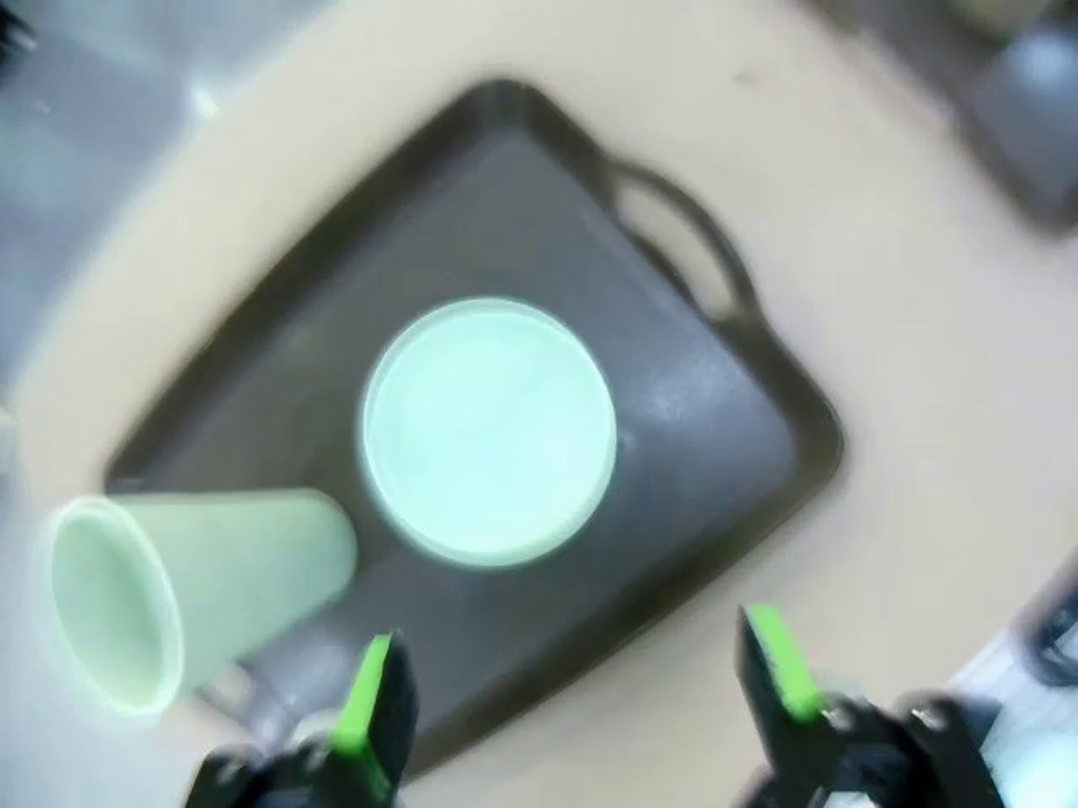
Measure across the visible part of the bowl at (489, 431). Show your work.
True size ≈ 11.8 cm
Opposite edges: (357, 432), (615, 432)
Size in pixels = 615 − 357 = 258 px
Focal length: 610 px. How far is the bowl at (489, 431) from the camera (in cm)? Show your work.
Distance = focal length × true size / size in pixels = 610 × 11.8 / 258 = 27.9 cm
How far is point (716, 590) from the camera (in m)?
0.303
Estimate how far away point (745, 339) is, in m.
0.296
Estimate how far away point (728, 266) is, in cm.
29.9
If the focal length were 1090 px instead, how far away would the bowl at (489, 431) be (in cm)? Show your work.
Distance = focal length × true size / size in pixels = 1090 × 11.8 / 258 = 49.9 cm
